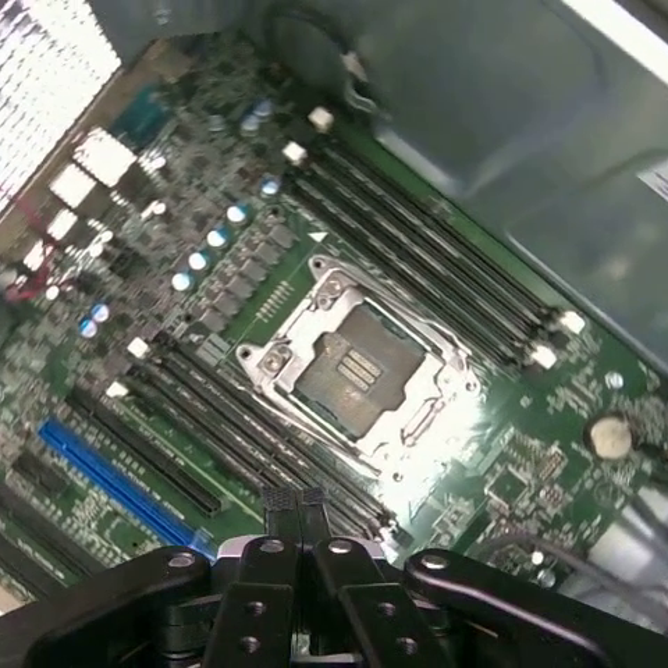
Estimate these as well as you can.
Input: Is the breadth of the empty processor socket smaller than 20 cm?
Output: Yes
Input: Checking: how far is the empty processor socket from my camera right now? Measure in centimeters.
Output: 26.4
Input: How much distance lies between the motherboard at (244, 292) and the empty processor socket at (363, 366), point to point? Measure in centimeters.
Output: 6.7
